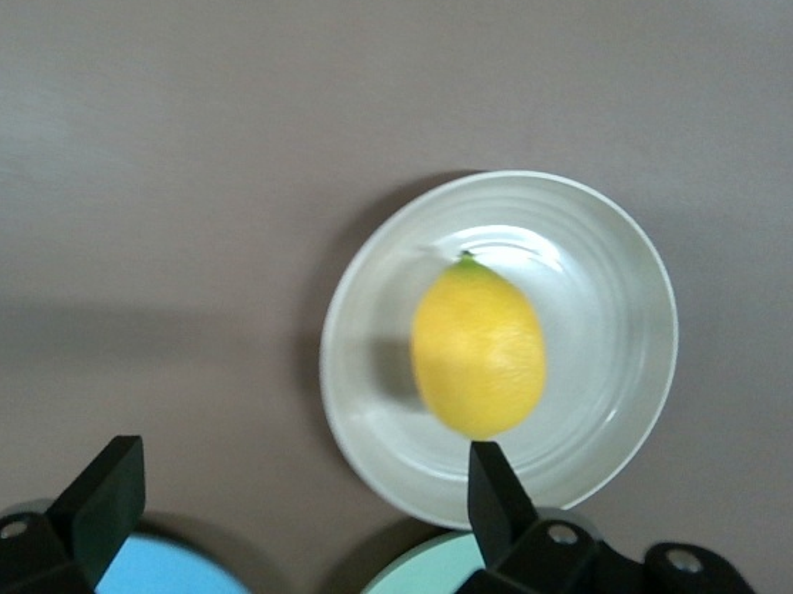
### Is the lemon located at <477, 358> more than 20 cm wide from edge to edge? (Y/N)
N

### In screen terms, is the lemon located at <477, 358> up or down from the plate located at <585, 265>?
down

